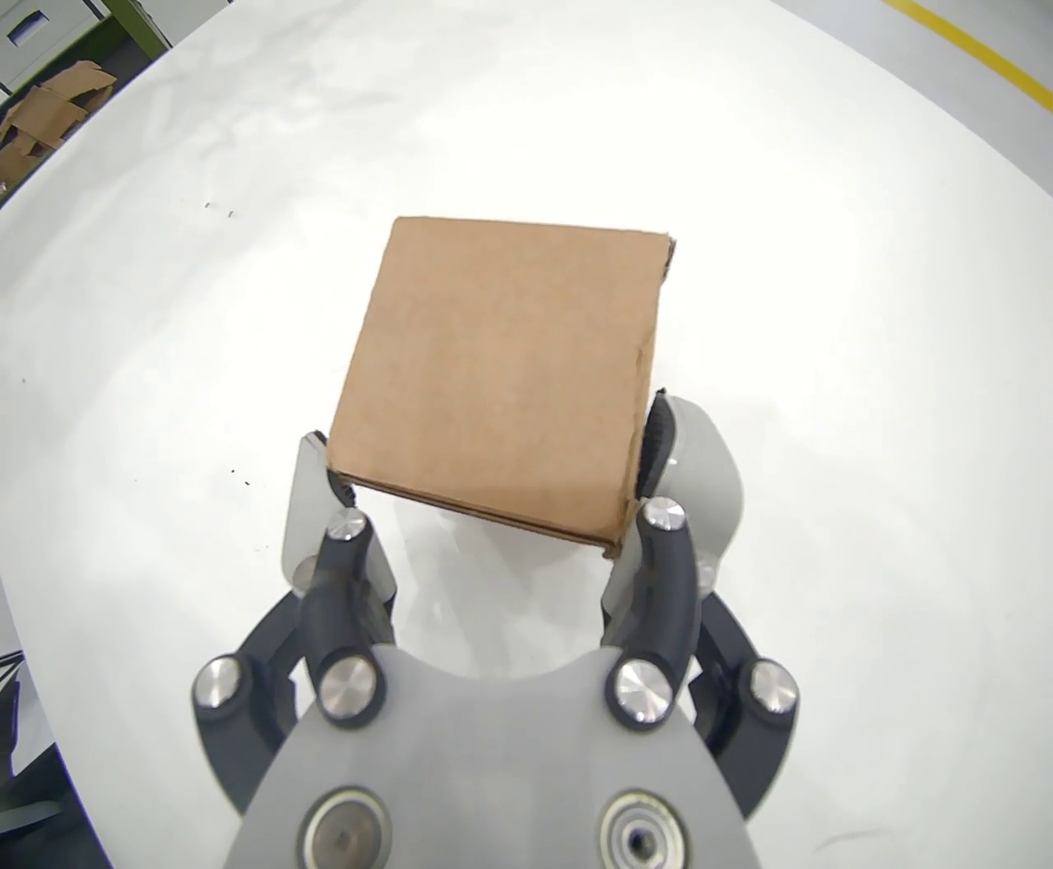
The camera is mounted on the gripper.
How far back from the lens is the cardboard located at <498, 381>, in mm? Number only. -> 95
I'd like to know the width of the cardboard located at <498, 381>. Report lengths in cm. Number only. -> 7.7
